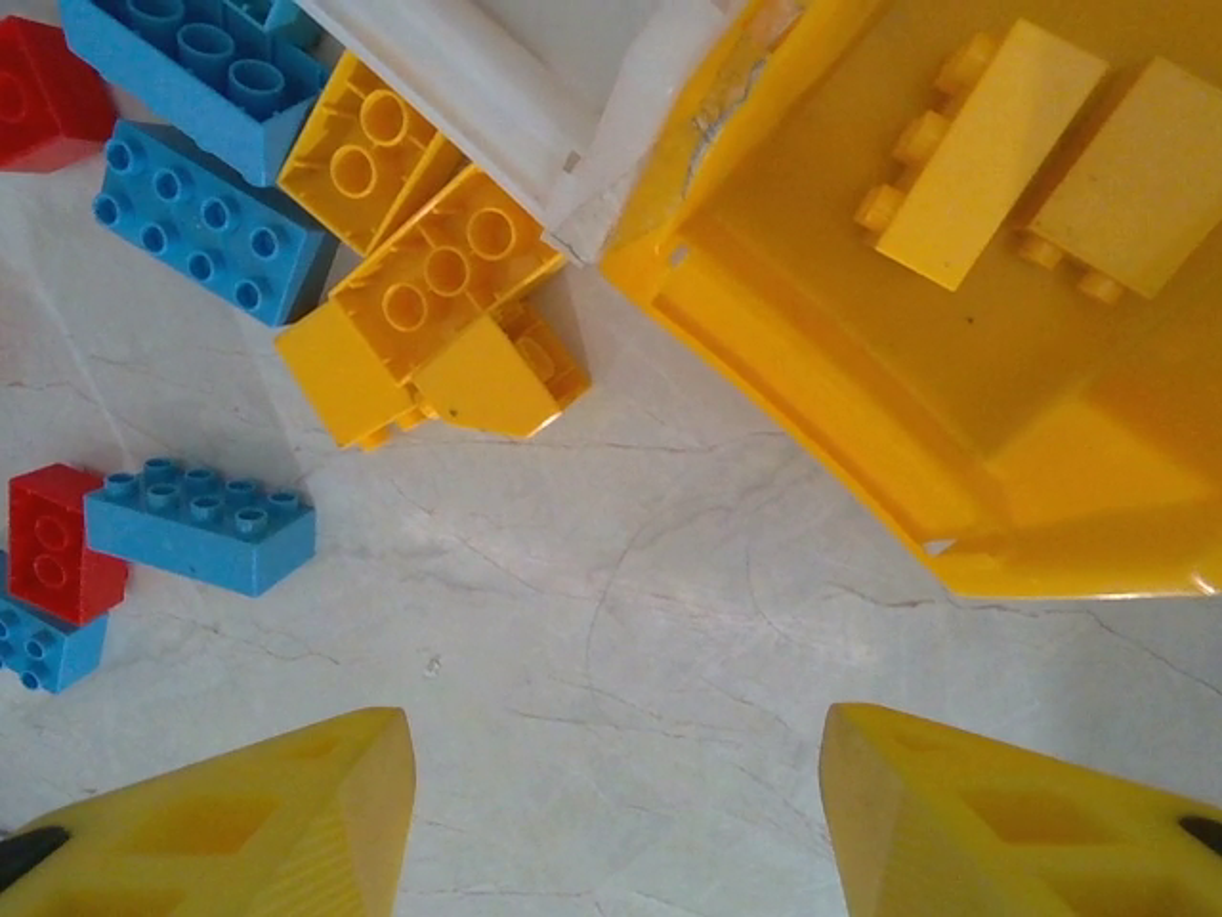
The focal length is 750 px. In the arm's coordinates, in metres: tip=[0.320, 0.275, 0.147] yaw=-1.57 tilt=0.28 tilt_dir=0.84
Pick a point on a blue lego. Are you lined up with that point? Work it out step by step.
Blue lego: at (235, 237)
Where the gripper would land: (707, 461)
Error right in the image ≈ -0.130 m
Error up in the image ≈ 0.064 m
Image right, in the arm's axes = (cos(yaw), sin(yaw)) = (cos(-1.57), sin(-1.57)) = (0.001, -1.000)
Image up, in the arm's axes = (-sin(yaw), cos(yaw)) = (1.000, 0.001)
Move = error right * image right + error up * image up = -0.130 * (0.001, -1.000) + 0.064 * (1.000, 0.001) = (0.064, 0.130) m
New position = tip + move = (0.320, 0.275) + (0.064, 0.130) = (0.384, 0.405) m
Length of the move = sqrt(0.064^2 + 0.130^2) = 0.145 m
Lined up (within 0.02 m)? 0.145 >= 0.02, so no
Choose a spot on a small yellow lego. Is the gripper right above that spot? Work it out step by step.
Small yellow lego: at (1016, 90)
Where the gripper would land: (707, 461)
Error right in the image ≈ 0.061 m
Error up in the image ≈ 0.088 m
Image right, in the arm's axes = (cos(yaw), sin(yaw)) = (cos(-1.57), sin(-1.57)) = (0.001, -1.000)
Image up, in the arm's axes = (-sin(yaw), cos(yaw)) = (1.000, 0.001)
Move = error right * image right + error up * image up = 0.061 * (0.001, -1.000) + 0.088 * (1.000, 0.001) = (0.088, -0.061) m
New position = tip + move = (0.320, 0.275) + (0.088, -0.061) = (0.408, 0.214) m
Length of the move = sqrt(0.088^2 + (-0.061)^2) = 0.107 m
Lined up (within 0.02 m)? 0.107 >= 0.02, so no
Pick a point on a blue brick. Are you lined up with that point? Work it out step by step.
Blue brick: at (193, 524)
Where the gripper would land: (707, 461)
Error right in the image ≈ -0.154 m
Error up in the image ≈ -0.020 m
Image right, in the arm's axes = (cos(yaw), sin(yaw)) = (cos(-1.57), sin(-1.57)) = (0.001, -1.000)
Image up, in the arm's axes = (-sin(yaw), cos(yaw)) = (1.000, 0.001)
Move = error right * image right + error up * image up = -0.154 * (0.001, -1.000) + (-0.020) * (1.000, 0.001) = (-0.020, 0.154) m
New position = tip + move = (0.320, 0.275) + (-0.020, 0.154) = (0.300, 0.429) m
Length of the move = sqrt((-0.020)^2 + 0.154^2) = 0.155 m
Lined up (within 0.02 m)? 0.155 >= 0.02, so no
